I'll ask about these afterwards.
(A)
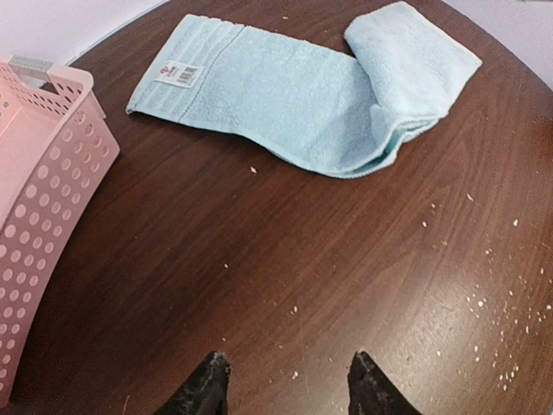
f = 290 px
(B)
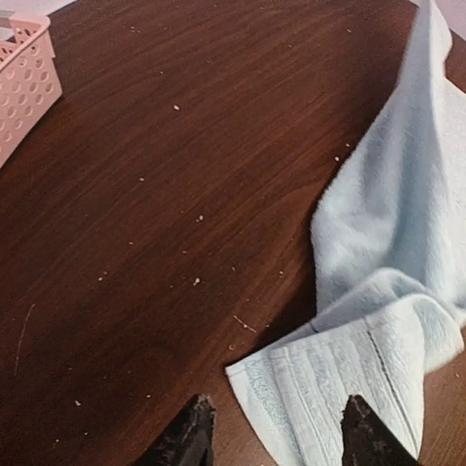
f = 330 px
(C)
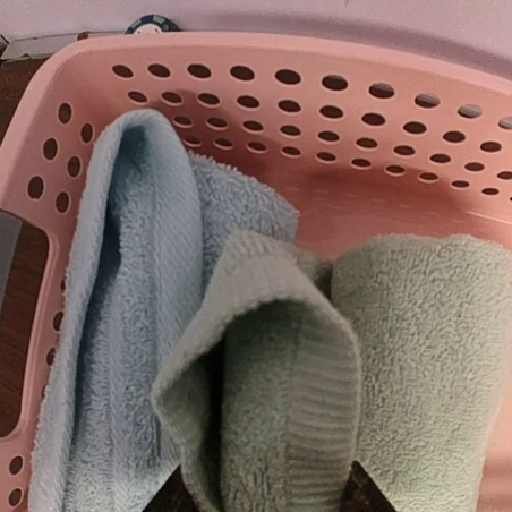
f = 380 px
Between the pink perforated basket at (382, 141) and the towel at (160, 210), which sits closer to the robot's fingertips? the towel
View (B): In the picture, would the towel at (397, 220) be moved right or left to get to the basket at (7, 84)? left
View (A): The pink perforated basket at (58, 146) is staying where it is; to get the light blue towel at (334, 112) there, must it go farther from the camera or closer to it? closer
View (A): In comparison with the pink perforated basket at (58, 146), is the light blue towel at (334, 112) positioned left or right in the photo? right
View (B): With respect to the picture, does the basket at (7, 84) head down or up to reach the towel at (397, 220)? down
